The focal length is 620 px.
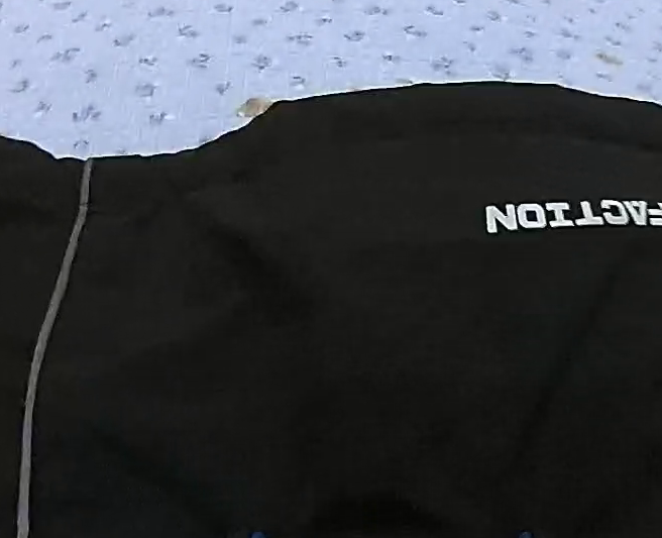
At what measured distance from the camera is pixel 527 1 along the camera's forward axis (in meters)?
0.429

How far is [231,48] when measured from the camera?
0.326 m

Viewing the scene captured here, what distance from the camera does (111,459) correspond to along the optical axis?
0.121 meters

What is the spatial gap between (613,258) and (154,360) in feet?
0.355

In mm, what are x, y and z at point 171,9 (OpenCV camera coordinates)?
(-100, -163, 357)

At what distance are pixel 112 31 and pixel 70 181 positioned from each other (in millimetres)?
211

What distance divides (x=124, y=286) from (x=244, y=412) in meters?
0.047

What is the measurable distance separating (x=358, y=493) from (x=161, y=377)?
0.049 m

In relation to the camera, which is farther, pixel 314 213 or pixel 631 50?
pixel 631 50

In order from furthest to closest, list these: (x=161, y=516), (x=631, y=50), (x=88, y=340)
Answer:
(x=631, y=50) > (x=88, y=340) > (x=161, y=516)

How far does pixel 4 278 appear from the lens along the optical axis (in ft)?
0.481

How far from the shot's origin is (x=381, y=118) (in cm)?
16.3

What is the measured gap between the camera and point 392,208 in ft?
0.474

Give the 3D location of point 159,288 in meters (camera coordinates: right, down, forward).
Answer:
(-0.041, 0.004, 0.145)

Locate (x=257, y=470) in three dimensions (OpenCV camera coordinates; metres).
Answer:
(-0.015, 0.040, 0.120)

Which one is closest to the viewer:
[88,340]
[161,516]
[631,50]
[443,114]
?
[161,516]

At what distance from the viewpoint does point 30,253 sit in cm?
15.3

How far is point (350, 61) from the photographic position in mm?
331

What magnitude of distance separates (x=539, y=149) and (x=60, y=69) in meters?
0.265

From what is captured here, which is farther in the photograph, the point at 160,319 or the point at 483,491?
the point at 160,319

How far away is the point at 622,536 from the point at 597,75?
332 millimetres

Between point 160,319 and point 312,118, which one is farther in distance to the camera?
point 312,118

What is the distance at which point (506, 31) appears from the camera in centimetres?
38.3
